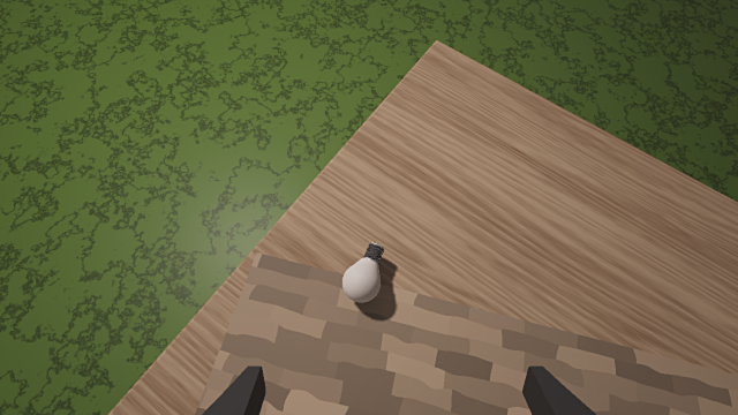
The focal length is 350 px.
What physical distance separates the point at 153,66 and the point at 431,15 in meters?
1.162

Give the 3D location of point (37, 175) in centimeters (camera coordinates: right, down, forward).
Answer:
(-109.6, -10.5, 115.2)

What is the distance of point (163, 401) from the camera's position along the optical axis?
0.683 feet

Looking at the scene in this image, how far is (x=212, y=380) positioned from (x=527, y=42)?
170.9 cm

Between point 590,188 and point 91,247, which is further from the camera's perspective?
point 91,247

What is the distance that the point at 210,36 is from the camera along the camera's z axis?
4.665ft

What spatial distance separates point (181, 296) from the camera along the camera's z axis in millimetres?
1028

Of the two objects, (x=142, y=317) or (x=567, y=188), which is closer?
(x=567, y=188)

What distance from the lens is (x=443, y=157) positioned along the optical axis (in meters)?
0.283

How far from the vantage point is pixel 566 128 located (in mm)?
300

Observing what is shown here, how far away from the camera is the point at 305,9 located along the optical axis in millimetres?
1506

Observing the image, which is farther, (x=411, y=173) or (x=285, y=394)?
(x=411, y=173)

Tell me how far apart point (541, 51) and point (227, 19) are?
1.332 metres

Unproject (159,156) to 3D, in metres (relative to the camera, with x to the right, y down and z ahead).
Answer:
(-0.722, -0.177, 1.201)

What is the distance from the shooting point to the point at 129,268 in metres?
1.052

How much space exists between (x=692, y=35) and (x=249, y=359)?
2214 millimetres

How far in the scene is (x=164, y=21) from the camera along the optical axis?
144.1 cm

